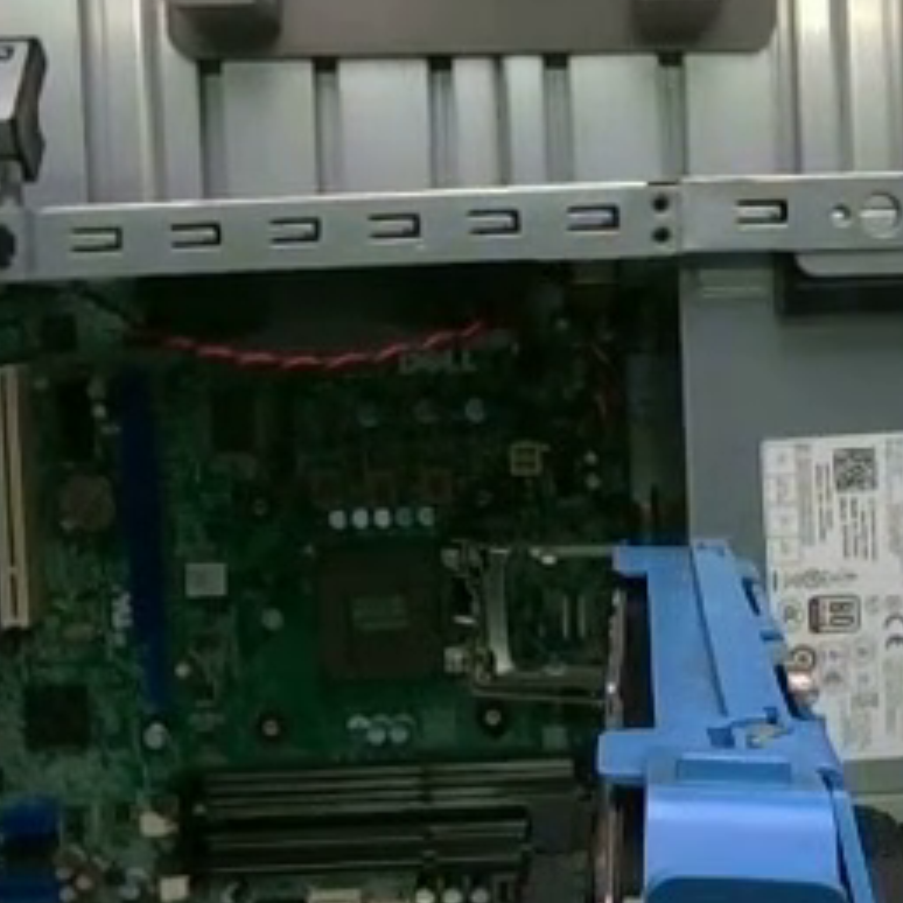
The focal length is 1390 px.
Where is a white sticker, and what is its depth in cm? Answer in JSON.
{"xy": [855, 505], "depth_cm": 32.5}
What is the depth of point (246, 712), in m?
0.463
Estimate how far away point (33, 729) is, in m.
0.460
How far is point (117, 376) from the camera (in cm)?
45.7
